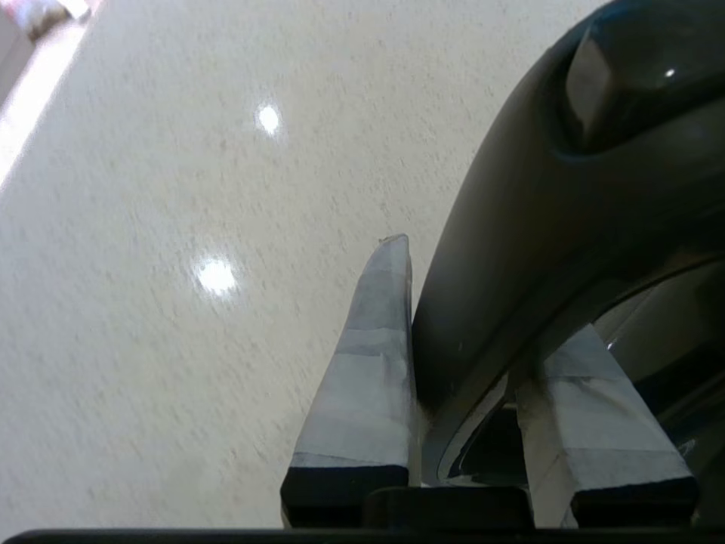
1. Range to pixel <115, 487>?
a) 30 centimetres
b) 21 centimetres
a
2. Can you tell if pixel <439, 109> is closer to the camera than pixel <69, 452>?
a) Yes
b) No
b
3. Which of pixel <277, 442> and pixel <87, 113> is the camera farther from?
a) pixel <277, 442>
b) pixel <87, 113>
b
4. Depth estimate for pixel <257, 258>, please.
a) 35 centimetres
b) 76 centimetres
a
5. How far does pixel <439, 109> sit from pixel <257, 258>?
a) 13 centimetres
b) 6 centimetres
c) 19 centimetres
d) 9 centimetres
c
